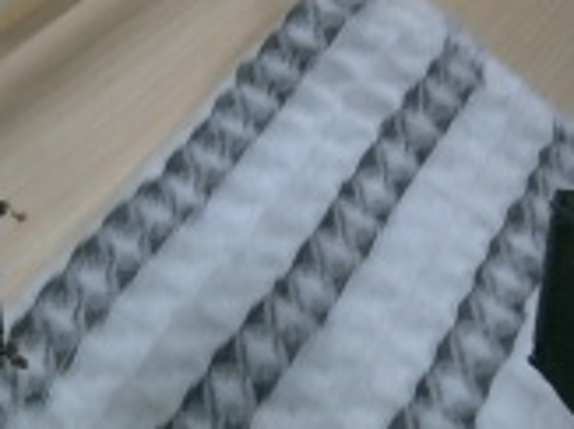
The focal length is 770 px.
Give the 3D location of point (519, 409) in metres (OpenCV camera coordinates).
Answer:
(0.047, 0.040, 0.162)

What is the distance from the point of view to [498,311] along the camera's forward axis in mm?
172

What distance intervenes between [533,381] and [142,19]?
0.130 meters

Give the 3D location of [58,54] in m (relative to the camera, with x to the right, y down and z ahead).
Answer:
(-0.059, -0.041, 0.191)

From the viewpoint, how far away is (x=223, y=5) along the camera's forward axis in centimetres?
21.0

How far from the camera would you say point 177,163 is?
170 mm

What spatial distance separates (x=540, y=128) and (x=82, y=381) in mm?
127

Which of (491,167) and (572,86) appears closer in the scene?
(491,167)

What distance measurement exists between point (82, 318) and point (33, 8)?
3.55 inches

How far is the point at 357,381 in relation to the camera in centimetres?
15.9

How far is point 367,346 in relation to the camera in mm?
163

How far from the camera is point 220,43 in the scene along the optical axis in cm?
20.2

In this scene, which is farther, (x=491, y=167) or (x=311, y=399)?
(x=491, y=167)

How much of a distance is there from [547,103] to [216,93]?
8.6 cm

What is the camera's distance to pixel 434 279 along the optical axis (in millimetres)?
173

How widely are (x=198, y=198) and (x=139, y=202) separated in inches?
0.53

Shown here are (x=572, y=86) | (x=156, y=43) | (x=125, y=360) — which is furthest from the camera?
(x=572, y=86)

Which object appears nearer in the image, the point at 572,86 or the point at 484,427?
the point at 484,427

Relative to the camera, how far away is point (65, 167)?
175 mm

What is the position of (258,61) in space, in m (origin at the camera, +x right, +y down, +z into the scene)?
(-0.007, -0.037, 0.184)

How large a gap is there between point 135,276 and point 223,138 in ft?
0.129

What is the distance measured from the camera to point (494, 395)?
16.3cm

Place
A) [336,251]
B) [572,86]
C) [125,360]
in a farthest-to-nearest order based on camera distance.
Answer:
[572,86] > [336,251] > [125,360]
